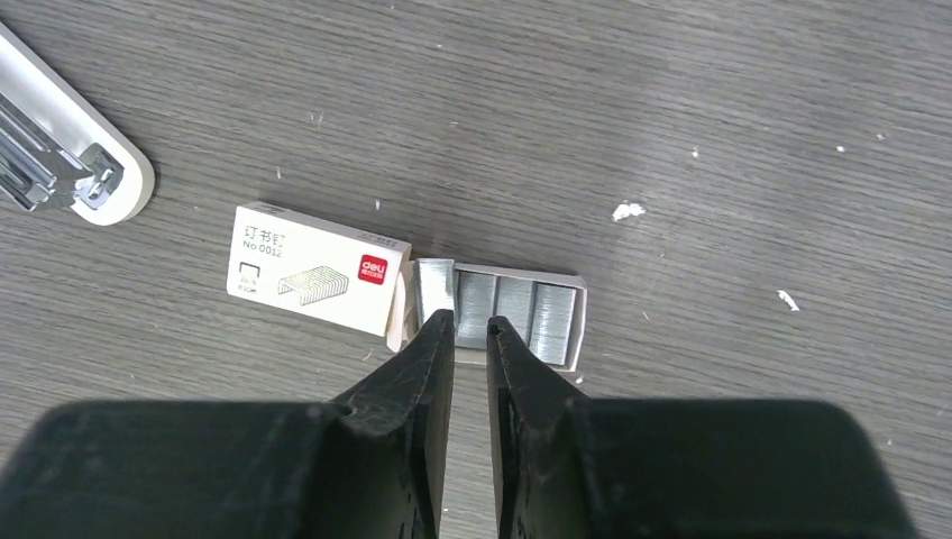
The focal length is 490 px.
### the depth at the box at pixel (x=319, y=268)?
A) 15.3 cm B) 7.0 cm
A)

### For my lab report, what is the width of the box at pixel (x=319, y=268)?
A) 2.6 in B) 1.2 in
B)

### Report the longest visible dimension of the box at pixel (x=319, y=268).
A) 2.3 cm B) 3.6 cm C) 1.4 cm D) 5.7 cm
D)

